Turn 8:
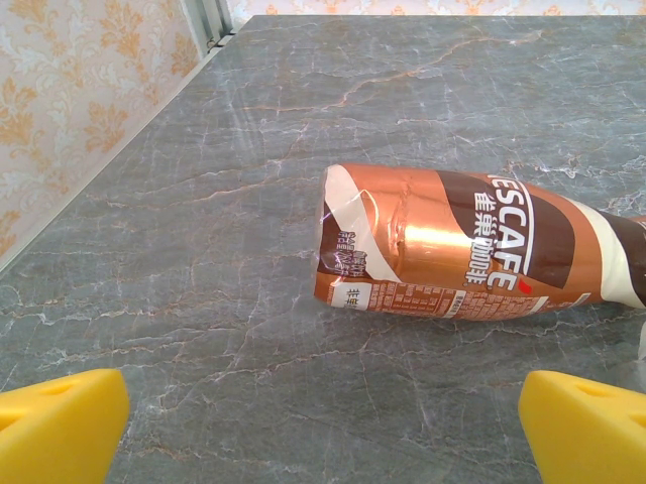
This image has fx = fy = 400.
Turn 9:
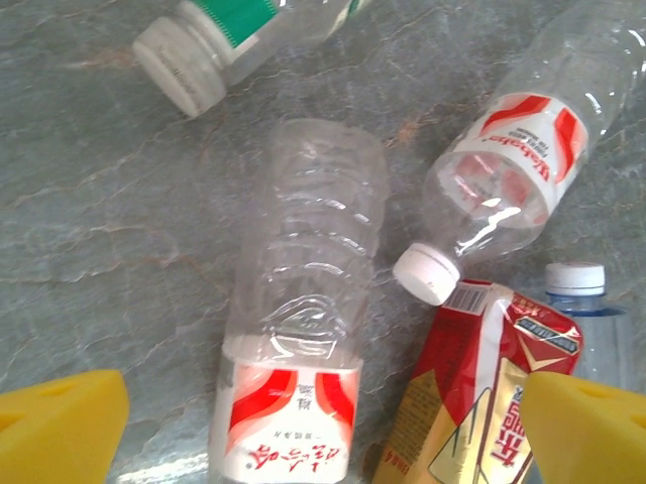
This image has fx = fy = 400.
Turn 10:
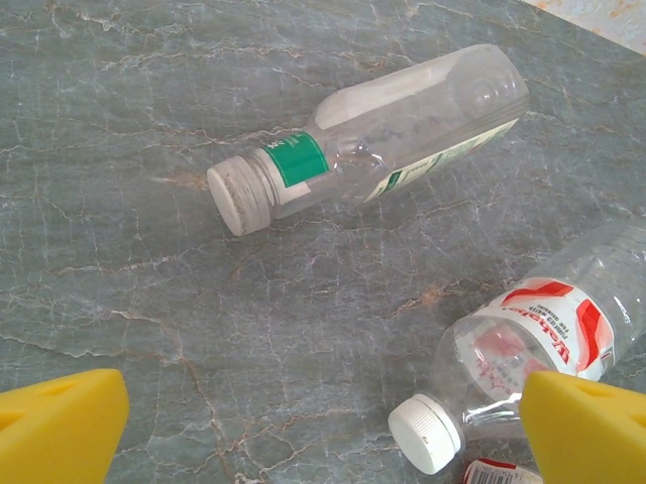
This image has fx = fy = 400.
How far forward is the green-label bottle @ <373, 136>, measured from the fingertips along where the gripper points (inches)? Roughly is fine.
6
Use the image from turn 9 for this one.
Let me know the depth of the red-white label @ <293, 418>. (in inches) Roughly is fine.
6
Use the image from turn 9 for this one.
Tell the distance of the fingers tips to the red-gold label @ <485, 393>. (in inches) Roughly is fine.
5
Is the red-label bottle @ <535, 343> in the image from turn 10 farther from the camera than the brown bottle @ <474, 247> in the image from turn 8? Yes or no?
yes
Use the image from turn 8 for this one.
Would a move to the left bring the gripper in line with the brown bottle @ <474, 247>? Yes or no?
no
